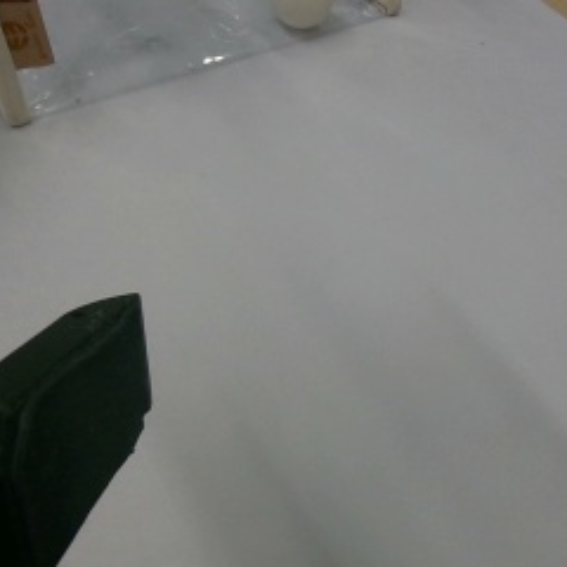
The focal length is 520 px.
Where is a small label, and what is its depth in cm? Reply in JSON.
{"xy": [20, 41], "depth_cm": 22.8}
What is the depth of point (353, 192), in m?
0.254
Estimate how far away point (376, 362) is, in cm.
20.5
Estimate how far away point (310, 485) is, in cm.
17.7
